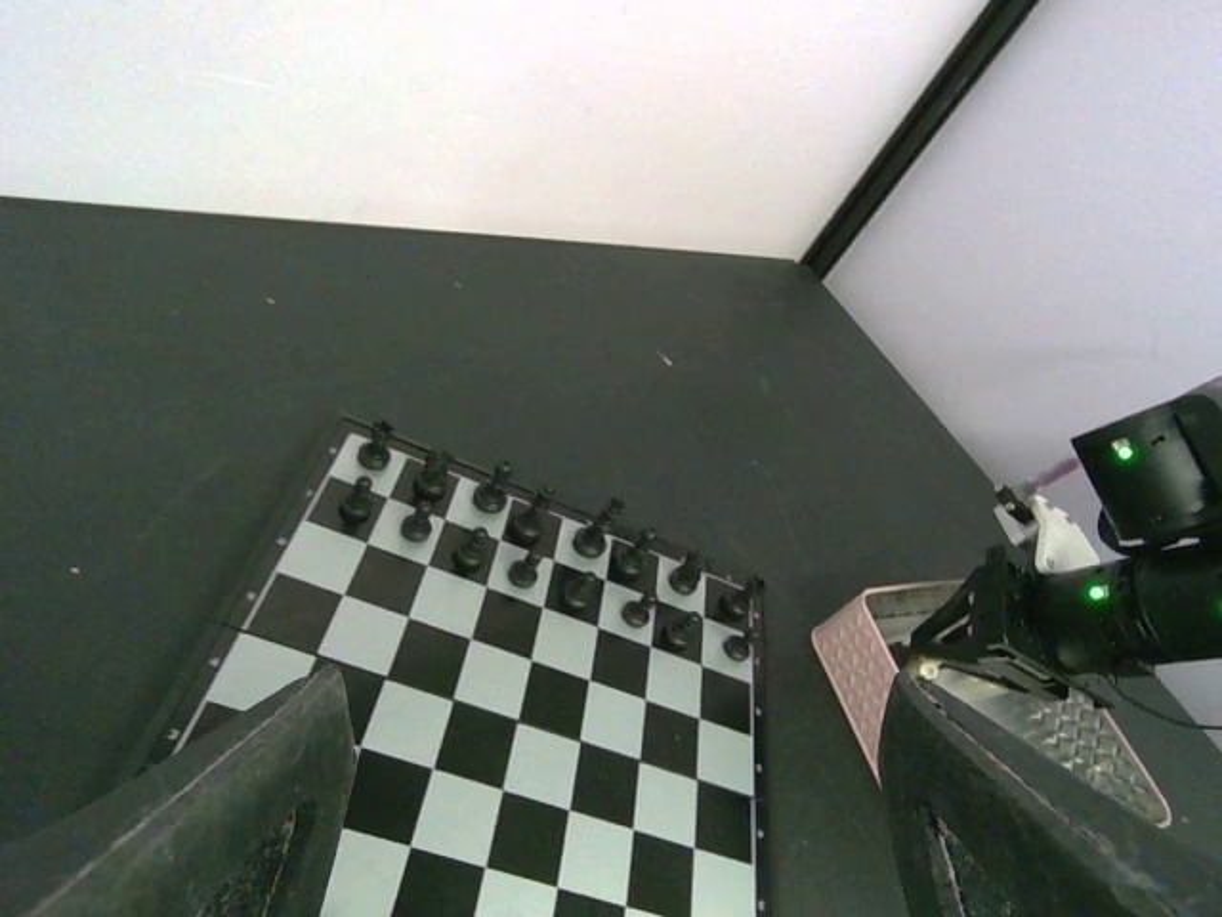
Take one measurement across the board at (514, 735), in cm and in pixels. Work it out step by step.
Real span ≈ 26.8 cm
Endpoints: (226, 622), (766, 834)
Apparent span = sqrt((766 - 226)^2 + (834 - 622)^2) = 580 px
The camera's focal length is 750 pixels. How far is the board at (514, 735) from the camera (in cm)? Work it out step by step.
Depth = focal length * real span / apparent span = 750 * 26.8 / 580 = 34.7 cm
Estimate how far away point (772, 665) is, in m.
0.453
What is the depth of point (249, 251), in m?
0.488
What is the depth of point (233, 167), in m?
0.503
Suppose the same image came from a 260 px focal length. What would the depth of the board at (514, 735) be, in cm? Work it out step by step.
Depth = focal length * real span / apparent span = 260 * 26.8 / 580 = 12.0 cm
